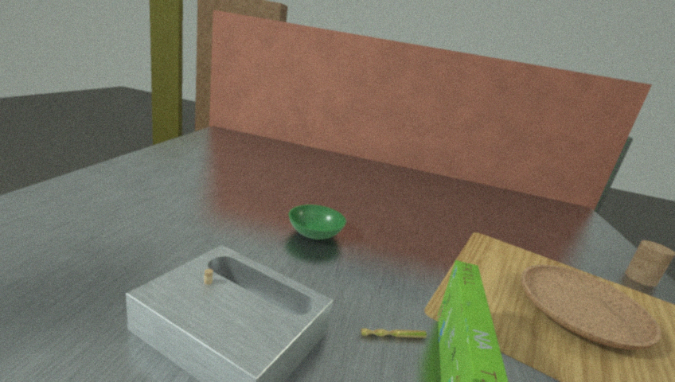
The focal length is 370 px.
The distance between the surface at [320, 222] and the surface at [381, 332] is 0.243 m.
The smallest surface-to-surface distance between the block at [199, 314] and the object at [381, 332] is 0.036 m.
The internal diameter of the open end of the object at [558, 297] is 0.150 m.
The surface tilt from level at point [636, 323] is 28°.
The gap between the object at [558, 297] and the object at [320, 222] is 0.255 m.
